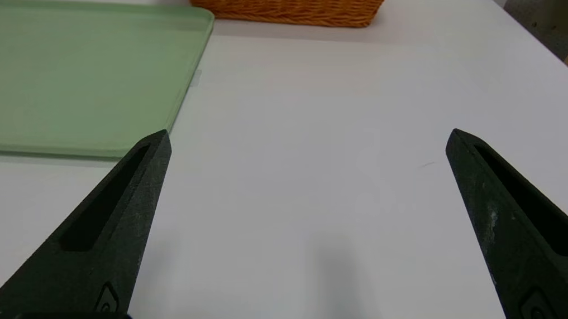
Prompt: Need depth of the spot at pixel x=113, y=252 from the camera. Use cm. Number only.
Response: 7.6

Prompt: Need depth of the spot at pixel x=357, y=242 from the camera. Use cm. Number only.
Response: 22.1

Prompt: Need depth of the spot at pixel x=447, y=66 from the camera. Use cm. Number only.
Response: 39.4

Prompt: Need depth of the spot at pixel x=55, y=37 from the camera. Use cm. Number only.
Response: 39.0

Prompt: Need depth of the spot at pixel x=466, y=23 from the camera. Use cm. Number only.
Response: 48.9

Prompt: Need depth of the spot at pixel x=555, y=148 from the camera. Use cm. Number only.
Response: 29.9

